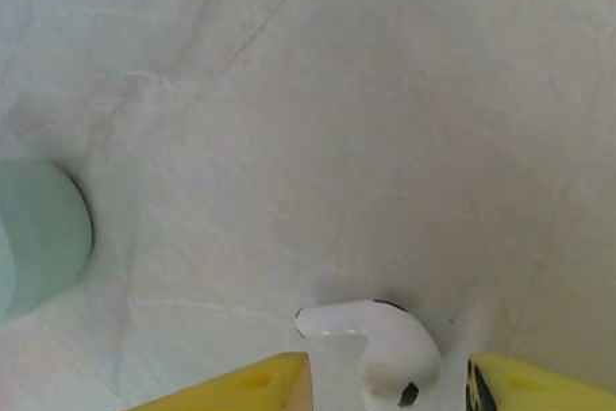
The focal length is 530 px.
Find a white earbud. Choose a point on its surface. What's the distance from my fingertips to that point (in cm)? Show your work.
Where the fingertips would meet: pixel (388, 380), depth ~ 9.3 cm
White earbud: pixel (400, 364), depth ~ 10.1 cm
Forward = object depth - fingertip depth = 10.1 - 9.3 = 0.8 cm
Right of the fingertips ~ 0.2 cm
Down from the fingertips ~ 0.0 cm
Distance = sqrt(forward**2 + right**2 + down**2) = sqrt(0.8**2 + 0.2**2 + 0.0**2) = 0.8 cm
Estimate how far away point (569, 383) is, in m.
0.076
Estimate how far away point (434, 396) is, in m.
0.105
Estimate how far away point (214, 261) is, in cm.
13.0
